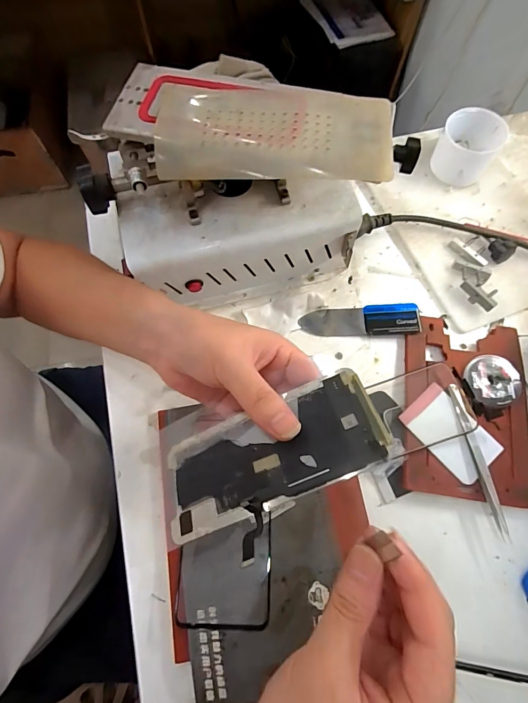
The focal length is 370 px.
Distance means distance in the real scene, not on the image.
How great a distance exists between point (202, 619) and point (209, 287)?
282 millimetres

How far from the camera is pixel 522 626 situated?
0.287 m

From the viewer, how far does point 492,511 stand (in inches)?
12.40

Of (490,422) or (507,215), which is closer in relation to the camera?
(490,422)

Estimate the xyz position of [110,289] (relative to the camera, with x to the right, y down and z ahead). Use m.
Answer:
(-0.125, -0.050, 0.295)

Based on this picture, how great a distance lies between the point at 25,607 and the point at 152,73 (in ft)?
1.441

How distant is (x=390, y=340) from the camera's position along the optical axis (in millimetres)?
368

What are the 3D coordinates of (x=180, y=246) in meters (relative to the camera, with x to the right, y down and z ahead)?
(-0.072, -0.090, 0.314)

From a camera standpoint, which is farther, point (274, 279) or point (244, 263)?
point (274, 279)

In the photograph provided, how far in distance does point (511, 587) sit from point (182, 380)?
314 millimetres

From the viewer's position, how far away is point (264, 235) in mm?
322

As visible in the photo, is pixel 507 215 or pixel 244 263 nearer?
pixel 244 263

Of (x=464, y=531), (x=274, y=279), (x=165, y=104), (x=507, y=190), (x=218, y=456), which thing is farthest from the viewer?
(x=507, y=190)

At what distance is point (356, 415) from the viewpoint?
210 millimetres

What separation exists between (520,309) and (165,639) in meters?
0.451

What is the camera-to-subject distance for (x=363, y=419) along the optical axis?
207 mm

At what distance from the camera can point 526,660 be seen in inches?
10.97

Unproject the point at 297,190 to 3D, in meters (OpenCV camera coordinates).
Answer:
(0.031, -0.147, 0.333)

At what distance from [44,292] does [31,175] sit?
1266 millimetres

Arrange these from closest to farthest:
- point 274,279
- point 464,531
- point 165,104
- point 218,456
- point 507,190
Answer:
point 218,456
point 165,104
point 464,531
point 274,279
point 507,190

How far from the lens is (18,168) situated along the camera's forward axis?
1254 mm

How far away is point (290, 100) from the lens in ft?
0.884

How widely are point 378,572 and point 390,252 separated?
0.326 m
